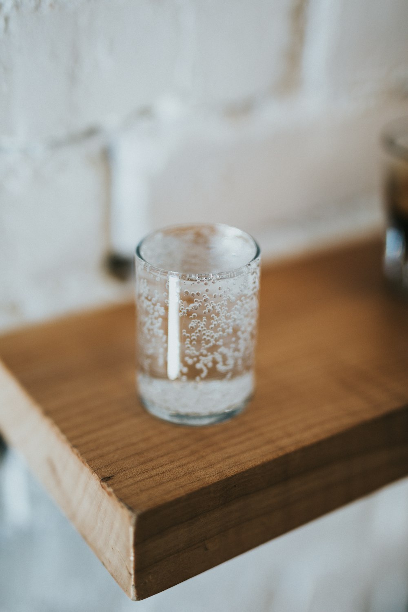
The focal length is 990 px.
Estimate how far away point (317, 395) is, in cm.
47.6
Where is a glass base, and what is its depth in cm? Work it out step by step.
Position in the image: (195, 398)
Opposite edges: (141, 398), (251, 396)
Size in the image = sqrt((251 - 141)**2 + (398 - 396)**2) = 110 px
Real size ~ 5.0 cm
Depth = focal length * real size / size in the image = 990 * 5.0 / 110 = 45.0 cm
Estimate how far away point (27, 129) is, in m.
0.49
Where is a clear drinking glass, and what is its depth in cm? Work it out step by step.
Position in the image: (196, 322)
Opposite edges: (193, 423), (200, 225)
Size in the image = sqrt((200 - 193)**2 + (423 - 225)**2) = 198 px
Real size ~ 9.0 cm
Depth = focal length * real size / size in the image = 990 * 9.0 / 198 = 45.0 cm
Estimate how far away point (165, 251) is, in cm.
45.5
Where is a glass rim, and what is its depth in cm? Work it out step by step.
Position in the image: (200, 274)
Opposite edges: (136, 256), (260, 256)
Size in the image = 260 - 136 = 124 px
Real size ~ 5.3 cm
Depth = focal length * real size / size in the image = 990 * 5.3 / 124 = 42.3 cm
